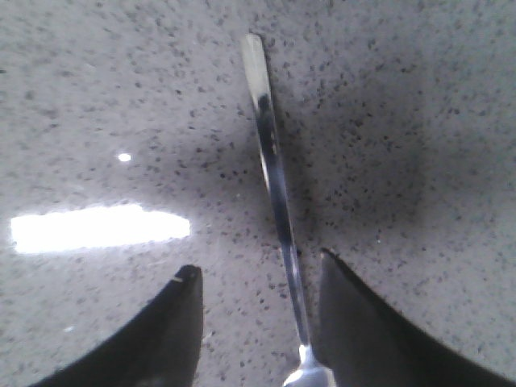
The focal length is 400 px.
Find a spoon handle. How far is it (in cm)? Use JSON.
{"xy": [253, 54], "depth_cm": 15.9}
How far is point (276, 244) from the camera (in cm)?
17.4
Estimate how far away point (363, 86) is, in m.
0.163
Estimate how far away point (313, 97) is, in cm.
16.3
